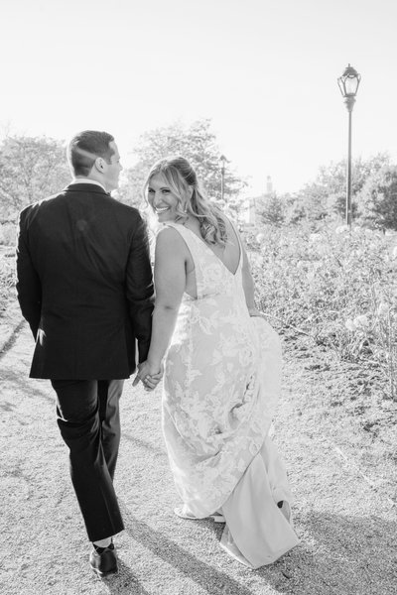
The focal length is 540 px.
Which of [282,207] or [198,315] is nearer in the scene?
[198,315]

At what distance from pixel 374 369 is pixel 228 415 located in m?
2.66

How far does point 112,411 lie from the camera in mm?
2703

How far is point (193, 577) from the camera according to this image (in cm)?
247

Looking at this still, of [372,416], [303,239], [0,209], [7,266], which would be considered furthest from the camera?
[0,209]

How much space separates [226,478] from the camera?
271cm

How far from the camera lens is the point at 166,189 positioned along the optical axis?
2.69 metres

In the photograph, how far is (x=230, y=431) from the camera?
2801 mm

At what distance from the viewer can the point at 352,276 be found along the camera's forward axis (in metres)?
6.75

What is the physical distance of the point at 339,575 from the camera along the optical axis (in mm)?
2453

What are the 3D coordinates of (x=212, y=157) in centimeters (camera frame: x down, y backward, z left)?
(-1091, -4206, -112)

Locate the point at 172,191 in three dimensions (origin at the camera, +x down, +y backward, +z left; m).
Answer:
(-0.52, -2.67, 0.13)

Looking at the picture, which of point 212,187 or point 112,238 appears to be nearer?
point 112,238

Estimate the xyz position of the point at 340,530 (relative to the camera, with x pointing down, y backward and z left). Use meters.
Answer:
(1.21, -2.80, -0.74)

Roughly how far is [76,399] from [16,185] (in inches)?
1503

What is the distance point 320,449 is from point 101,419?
5.72 ft

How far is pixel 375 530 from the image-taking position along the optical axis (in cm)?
279

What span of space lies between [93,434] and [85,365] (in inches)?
13.7

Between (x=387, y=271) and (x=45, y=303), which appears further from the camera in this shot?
(x=387, y=271)

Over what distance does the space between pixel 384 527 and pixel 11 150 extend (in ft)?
128

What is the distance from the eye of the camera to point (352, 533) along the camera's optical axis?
277cm

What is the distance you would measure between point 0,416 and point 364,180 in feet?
151

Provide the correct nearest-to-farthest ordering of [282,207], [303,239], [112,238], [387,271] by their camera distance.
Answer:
1. [112,238]
2. [387,271]
3. [303,239]
4. [282,207]
